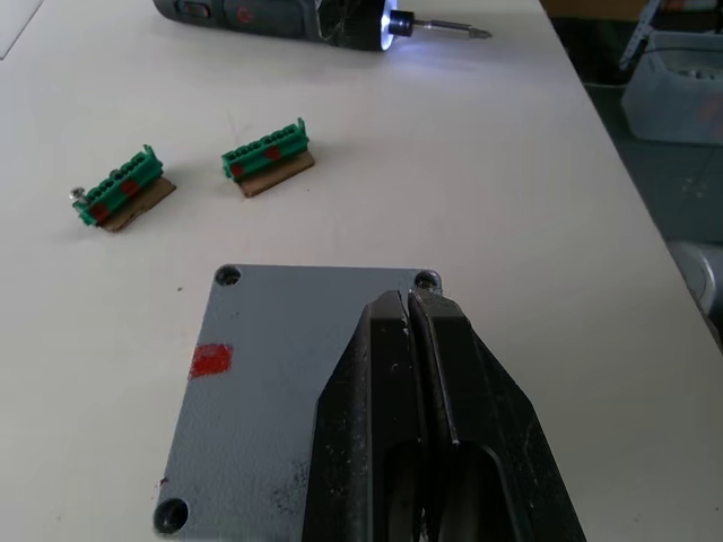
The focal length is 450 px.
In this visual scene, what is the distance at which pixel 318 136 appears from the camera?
0.857ft

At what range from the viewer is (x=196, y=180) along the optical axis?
24.3cm

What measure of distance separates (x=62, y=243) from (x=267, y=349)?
16.2 centimetres

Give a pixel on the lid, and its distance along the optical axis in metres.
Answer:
(271, 383), 0.115 metres

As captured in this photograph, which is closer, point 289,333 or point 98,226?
point 289,333

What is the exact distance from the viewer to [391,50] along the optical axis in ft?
1.009

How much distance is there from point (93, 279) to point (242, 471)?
0.152 meters

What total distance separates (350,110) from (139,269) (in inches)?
6.02

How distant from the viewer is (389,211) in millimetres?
230

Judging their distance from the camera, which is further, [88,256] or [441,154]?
[441,154]

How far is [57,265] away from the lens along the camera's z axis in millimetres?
213

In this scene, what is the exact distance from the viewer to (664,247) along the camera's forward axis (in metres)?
0.221

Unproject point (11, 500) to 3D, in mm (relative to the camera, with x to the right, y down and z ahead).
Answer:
(-126, 83, 157)

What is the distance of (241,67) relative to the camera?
297 millimetres

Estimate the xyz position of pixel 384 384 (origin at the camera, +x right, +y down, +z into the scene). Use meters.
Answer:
(0.003, 0.017, 0.065)

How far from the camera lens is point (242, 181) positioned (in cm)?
23.6

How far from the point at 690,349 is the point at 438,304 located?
0.167 meters

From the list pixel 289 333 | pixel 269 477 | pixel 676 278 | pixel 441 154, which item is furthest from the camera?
pixel 441 154
